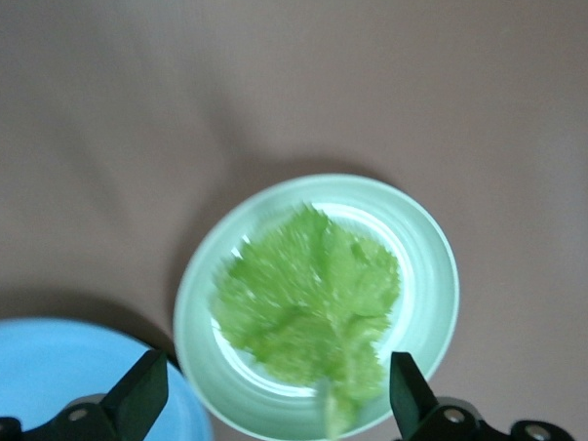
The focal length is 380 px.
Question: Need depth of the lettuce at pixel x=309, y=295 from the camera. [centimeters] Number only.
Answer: 25.7

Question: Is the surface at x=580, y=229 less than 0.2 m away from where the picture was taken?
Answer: Nope

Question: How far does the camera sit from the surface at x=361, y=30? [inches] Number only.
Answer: 9.7

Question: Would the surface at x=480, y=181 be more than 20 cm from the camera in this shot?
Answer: Yep

